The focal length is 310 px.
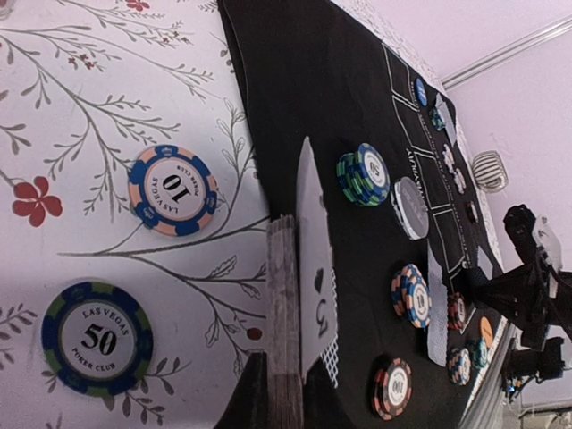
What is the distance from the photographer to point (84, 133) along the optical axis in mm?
100

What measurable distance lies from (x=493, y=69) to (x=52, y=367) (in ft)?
3.486

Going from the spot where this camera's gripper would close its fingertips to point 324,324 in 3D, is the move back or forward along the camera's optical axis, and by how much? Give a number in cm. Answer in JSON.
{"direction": "back", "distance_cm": 2.2}

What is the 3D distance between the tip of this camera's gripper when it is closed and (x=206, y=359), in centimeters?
3.4

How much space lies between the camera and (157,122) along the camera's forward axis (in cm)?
12.5

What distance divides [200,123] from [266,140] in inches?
1.58

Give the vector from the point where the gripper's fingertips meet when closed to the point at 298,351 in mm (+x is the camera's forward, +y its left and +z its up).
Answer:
(-18, -4, 14)

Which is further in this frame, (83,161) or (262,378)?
(83,161)

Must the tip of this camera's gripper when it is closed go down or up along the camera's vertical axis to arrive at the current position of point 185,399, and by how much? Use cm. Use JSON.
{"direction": "down", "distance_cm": 1.9}

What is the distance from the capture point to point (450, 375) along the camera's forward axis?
245mm

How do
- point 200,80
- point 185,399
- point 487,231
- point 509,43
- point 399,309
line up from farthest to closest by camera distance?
point 509,43 → point 487,231 → point 399,309 → point 200,80 → point 185,399

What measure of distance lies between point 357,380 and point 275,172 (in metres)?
0.130

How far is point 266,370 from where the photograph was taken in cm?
7.9

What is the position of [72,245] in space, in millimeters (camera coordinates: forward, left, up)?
(88, 72, -12)

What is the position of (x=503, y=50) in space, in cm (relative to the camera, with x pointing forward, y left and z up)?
(65.1, -65.1, 47.3)

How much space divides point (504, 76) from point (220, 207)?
95.7 centimetres

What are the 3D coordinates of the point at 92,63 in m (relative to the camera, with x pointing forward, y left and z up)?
(0.109, 0.086, 0.067)

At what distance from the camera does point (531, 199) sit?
2.070 ft

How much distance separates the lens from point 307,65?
21.9cm

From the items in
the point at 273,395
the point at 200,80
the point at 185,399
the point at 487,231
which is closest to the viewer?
the point at 273,395

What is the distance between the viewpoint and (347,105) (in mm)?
246

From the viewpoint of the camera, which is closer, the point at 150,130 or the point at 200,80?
the point at 150,130

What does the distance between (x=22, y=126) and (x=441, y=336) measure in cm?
32.6

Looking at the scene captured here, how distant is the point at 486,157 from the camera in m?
0.605

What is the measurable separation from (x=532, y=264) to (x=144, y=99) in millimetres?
358

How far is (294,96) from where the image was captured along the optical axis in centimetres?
19.5

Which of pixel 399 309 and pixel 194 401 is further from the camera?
pixel 399 309
